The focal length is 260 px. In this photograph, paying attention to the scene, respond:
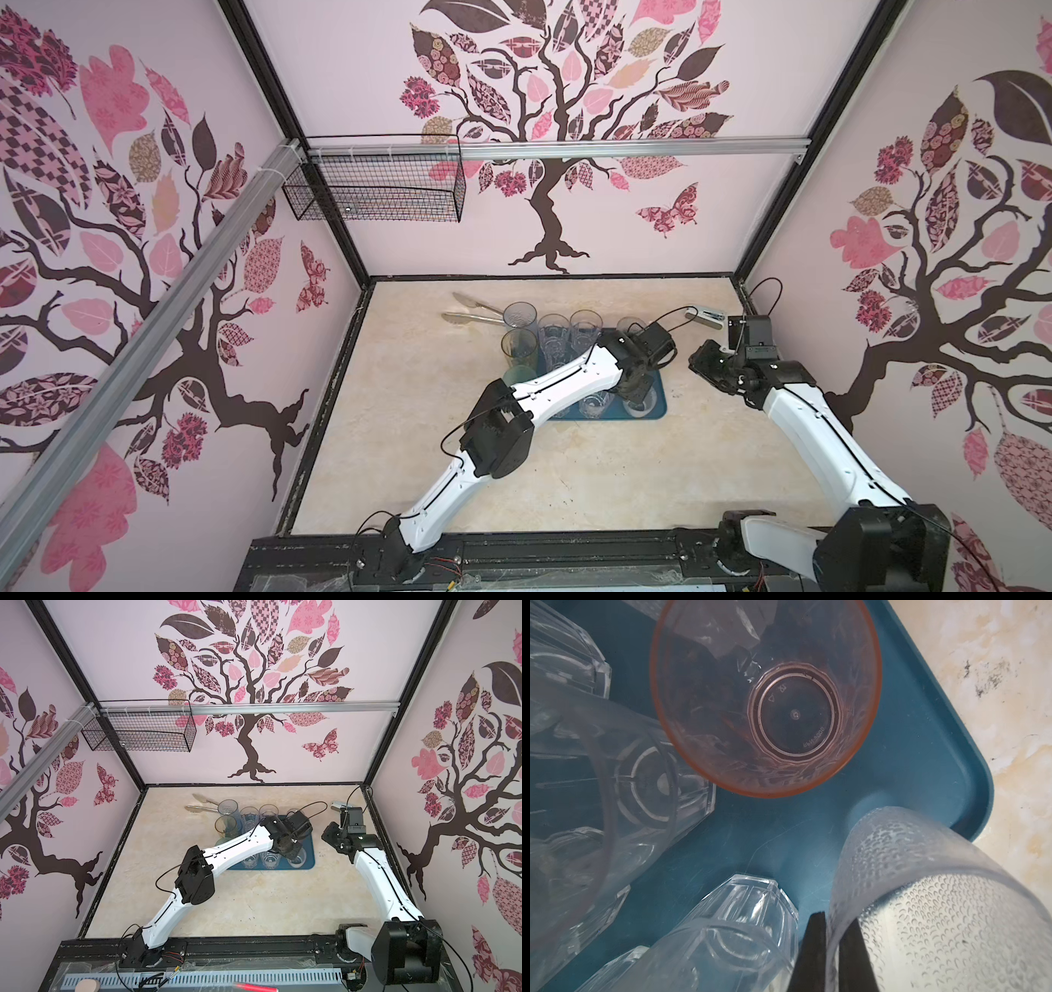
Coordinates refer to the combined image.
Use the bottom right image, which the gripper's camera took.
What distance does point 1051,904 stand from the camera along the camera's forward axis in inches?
6.10

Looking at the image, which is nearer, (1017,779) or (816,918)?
(816,918)

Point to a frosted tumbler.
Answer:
(934, 921)

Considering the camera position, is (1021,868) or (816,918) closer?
(816,918)

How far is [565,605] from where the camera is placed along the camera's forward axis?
0.551 feet

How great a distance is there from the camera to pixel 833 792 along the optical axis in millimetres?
163

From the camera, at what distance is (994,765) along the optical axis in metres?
0.15

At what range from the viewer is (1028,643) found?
0.447 feet

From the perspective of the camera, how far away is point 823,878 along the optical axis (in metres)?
0.17

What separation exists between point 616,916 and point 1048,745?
0.30 metres

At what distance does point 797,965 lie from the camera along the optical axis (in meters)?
0.07

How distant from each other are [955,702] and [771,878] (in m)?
0.16

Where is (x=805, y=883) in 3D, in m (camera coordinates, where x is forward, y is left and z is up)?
(0.174, -0.011, -0.054)

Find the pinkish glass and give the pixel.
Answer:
(712, 722)

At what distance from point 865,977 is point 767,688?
0.14 meters

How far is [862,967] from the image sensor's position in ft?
0.22

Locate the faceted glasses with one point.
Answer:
[665,802]

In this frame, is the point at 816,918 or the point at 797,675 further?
the point at 797,675

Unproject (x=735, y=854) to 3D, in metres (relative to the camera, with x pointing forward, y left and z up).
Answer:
(0.177, 0.035, -0.035)

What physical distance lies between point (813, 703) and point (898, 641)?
0.06 m

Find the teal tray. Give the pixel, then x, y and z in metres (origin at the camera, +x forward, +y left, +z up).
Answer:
(913, 763), at (0.153, -0.079, 0.020)
